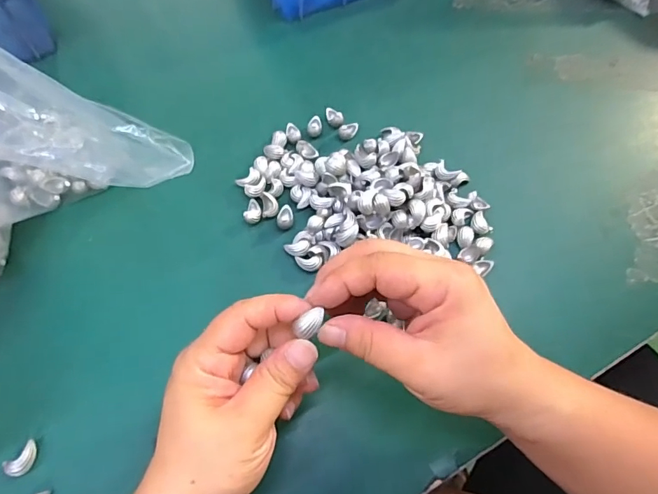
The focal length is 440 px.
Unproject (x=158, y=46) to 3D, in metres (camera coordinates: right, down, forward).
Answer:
(-0.164, -0.193, 0.428)

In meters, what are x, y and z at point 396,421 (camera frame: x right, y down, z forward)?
(0.043, 0.113, 0.287)

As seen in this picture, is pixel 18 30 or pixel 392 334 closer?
pixel 392 334

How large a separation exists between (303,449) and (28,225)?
0.265m

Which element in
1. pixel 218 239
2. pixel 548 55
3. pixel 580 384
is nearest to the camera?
pixel 580 384

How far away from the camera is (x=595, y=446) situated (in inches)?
8.49

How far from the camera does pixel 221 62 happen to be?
42.1 centimetres

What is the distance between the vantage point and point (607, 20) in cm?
45.0

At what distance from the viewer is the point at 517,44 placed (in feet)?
1.416

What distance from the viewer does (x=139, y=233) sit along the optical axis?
13.73 inches

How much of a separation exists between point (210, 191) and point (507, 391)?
263mm

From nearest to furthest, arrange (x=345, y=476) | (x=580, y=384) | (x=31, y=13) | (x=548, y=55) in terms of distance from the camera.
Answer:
1. (x=580, y=384)
2. (x=345, y=476)
3. (x=31, y=13)
4. (x=548, y=55)

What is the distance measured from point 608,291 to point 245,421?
0.291 metres

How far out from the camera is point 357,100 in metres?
0.421

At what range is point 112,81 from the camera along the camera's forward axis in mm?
404

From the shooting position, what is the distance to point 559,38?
17.16 inches

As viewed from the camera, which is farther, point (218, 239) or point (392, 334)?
point (218, 239)

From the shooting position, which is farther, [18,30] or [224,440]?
[18,30]

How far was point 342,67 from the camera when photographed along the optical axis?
16.90 inches

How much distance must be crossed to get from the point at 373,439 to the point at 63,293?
242mm

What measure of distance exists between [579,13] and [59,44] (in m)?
0.513

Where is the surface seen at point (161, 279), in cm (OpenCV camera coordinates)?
(-12.6, 2.4, 33.4)

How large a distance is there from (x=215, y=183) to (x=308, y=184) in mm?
79
